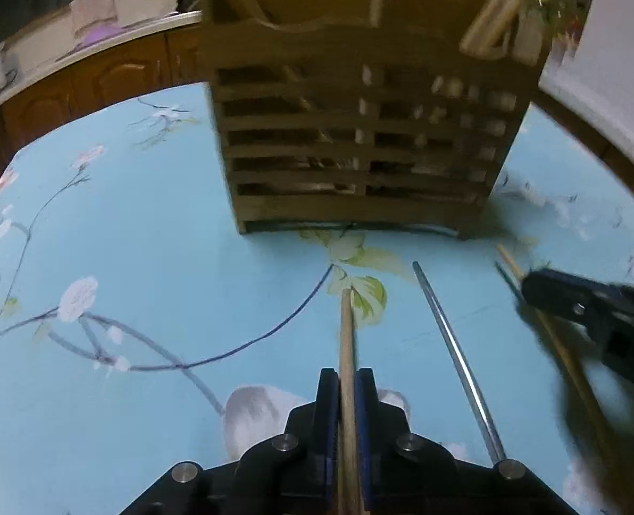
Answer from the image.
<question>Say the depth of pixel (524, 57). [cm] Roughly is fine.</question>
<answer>10 cm, roughly.</answer>
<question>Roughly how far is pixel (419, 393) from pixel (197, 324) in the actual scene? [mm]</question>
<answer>Close to 104 mm.</answer>
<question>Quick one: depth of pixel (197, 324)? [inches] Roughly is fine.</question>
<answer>About 6 in.</answer>
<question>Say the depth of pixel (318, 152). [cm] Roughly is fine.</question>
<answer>I'd estimate 15 cm.</answer>
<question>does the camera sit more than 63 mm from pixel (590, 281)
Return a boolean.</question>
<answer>True</answer>
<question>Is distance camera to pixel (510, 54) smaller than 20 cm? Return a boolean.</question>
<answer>True</answer>
